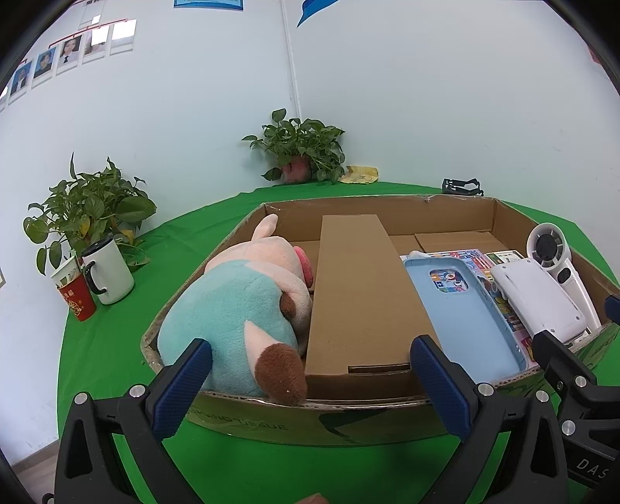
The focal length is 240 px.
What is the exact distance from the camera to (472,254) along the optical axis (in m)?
0.24

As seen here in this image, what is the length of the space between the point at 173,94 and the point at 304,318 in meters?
0.99

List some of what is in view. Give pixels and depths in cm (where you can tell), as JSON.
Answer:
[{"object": "plush toy", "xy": [240, 306], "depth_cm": 12.5}, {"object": "long brown carton", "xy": [360, 294], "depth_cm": 17.0}, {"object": "white handheld fan", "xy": [558, 255]}, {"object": "white mug", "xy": [108, 271], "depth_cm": 28.5}, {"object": "open cardboard box", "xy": [387, 204], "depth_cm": 37.5}, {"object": "blue phone case", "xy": [460, 310], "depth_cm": 17.1}]

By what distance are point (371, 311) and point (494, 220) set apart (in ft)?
1.25

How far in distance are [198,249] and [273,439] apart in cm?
44.2

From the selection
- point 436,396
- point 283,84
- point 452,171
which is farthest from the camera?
point 283,84

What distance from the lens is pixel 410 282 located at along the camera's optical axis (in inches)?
7.05

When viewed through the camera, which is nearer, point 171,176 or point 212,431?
point 212,431

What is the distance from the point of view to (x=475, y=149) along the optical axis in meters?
0.61

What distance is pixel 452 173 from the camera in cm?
71.9

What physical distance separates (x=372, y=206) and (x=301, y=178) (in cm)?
71.8

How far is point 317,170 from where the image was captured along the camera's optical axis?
968 mm

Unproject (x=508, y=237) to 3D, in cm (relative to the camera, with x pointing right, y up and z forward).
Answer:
(33.9, 5.1, 30.2)

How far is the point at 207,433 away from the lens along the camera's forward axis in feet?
0.44

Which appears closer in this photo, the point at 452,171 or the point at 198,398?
the point at 198,398

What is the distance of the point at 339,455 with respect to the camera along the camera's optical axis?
118 millimetres

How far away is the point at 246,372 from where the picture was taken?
0.10m

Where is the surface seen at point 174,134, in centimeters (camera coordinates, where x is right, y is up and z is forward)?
(-52.1, 50.6, 69.2)
